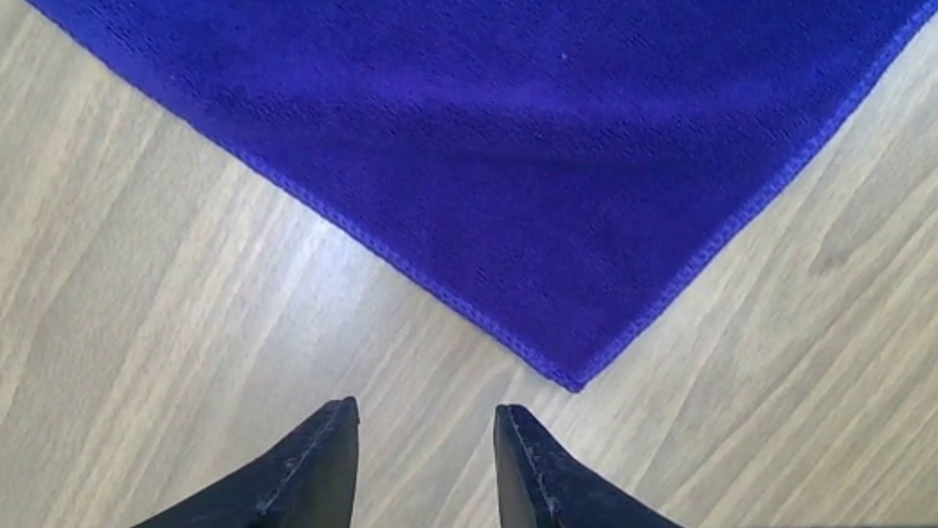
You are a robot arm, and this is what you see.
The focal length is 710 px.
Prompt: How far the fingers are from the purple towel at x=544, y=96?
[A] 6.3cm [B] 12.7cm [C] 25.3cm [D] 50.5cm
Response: [B] 12.7cm

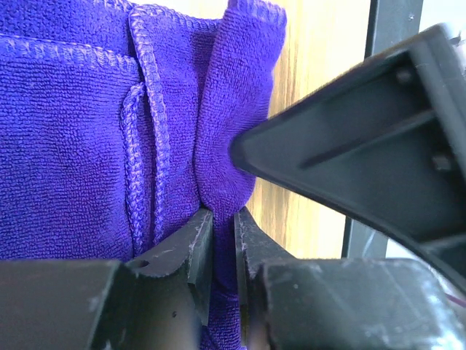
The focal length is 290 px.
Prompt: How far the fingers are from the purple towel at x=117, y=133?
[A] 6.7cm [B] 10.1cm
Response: [A] 6.7cm

